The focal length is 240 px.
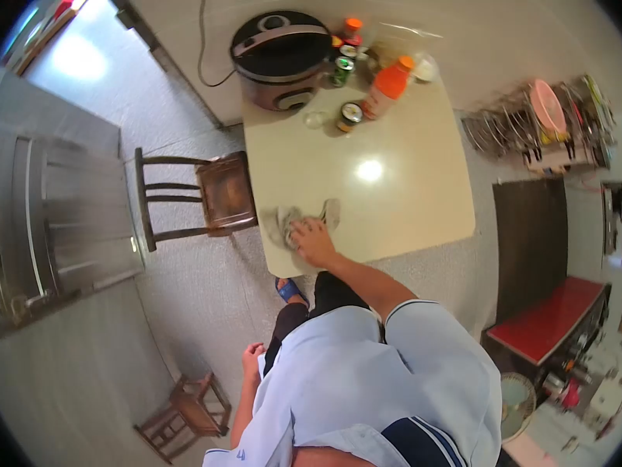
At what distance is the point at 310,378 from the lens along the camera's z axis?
0.287 meters

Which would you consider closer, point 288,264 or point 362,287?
point 362,287

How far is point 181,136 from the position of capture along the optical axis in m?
1.138

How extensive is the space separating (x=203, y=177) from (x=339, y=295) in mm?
747

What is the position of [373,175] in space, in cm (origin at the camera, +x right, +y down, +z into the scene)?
(19.8, -18.6, 72.9)

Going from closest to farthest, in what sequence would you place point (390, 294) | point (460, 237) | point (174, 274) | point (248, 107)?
point (390, 294) < point (248, 107) < point (460, 237) < point (174, 274)

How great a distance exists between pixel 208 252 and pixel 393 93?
1146mm

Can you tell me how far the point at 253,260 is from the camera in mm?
1250

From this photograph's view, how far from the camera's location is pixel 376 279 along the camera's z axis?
1.522 feet

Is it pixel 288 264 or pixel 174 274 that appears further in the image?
pixel 174 274

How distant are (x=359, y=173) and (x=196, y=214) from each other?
0.900 m

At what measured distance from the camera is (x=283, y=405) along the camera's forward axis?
251mm

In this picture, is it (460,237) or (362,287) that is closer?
(362,287)

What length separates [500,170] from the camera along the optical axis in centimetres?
128.3

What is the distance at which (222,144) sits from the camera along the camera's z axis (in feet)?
3.822

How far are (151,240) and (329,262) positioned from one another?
589mm

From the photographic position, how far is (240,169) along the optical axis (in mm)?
958

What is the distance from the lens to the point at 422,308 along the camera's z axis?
0.311 meters

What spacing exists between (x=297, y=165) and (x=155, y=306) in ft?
3.944

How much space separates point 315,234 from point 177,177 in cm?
96.5

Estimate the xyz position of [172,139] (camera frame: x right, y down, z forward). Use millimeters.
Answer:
(-808, -547, 1144)

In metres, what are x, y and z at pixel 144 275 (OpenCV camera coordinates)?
(-0.988, 0.243, 1.140)

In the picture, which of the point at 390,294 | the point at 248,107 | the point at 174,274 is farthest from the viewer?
the point at 174,274
